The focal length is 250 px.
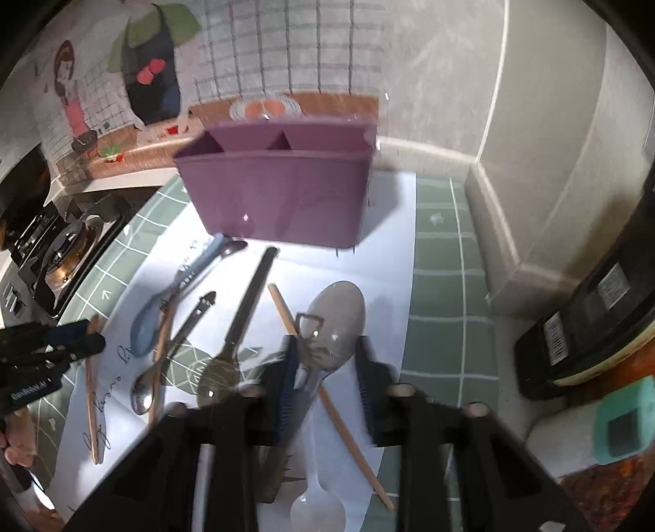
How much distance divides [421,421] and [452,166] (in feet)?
1.095

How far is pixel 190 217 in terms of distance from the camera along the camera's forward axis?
0.288 meters

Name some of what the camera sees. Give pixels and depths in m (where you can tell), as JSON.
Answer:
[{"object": "purple utensil caddy", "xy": [282, 192], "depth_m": 0.202}, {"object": "white plastic spoon", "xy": [317, 503]}, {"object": "dark box", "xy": [581, 319]}, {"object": "grey metal spoon", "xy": [336, 319], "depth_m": 0.135}]

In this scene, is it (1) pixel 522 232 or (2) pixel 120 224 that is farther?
(2) pixel 120 224

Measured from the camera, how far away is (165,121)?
329mm

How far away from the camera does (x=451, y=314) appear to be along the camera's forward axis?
0.621ft

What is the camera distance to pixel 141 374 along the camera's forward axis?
0.551 feet

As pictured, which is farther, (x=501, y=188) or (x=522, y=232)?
(x=501, y=188)

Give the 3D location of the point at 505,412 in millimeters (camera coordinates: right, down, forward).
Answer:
(147, 111, 145)

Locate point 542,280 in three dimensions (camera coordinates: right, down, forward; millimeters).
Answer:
(187, 2, 158)

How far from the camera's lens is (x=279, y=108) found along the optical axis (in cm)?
29.6

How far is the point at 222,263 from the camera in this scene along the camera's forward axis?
242mm

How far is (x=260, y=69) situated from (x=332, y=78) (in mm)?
102

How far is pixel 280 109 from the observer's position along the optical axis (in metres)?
0.297

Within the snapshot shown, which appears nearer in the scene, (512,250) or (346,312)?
(346,312)

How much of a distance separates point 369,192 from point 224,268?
195 millimetres

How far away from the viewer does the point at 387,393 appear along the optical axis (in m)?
0.078

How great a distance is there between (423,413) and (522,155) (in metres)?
0.240
